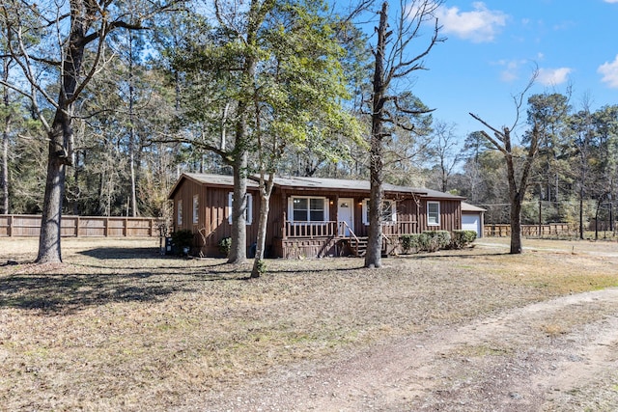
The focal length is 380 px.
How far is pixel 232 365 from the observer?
4.27m

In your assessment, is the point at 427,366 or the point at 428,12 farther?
the point at 428,12

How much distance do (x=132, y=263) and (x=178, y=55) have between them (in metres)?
6.69

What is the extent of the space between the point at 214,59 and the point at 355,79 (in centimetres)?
461

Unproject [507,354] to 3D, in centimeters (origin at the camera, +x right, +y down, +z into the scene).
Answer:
(239, 179, 461)

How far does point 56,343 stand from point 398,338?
4.65 meters

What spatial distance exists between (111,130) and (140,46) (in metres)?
6.07

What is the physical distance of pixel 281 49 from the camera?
8188 mm

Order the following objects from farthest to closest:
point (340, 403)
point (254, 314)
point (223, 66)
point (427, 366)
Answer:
point (223, 66), point (254, 314), point (427, 366), point (340, 403)

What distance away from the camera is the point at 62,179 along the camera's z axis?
11062 mm

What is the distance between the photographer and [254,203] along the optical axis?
50.8 ft

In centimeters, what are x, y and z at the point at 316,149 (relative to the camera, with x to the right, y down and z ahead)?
(16, -124, 829)

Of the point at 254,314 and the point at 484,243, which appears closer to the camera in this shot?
the point at 254,314

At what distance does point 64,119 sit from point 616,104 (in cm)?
5619

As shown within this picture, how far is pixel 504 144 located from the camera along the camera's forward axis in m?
18.0

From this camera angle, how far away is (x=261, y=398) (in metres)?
3.47

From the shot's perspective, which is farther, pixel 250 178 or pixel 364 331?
pixel 250 178

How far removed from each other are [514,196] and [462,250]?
365cm

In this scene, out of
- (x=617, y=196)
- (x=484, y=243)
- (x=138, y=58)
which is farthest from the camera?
(x=617, y=196)

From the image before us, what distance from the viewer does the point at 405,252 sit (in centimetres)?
1731

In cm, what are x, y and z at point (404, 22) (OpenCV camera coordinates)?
(282, -544, 1132)

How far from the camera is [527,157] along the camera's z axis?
16.8m

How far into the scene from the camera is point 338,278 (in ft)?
33.8
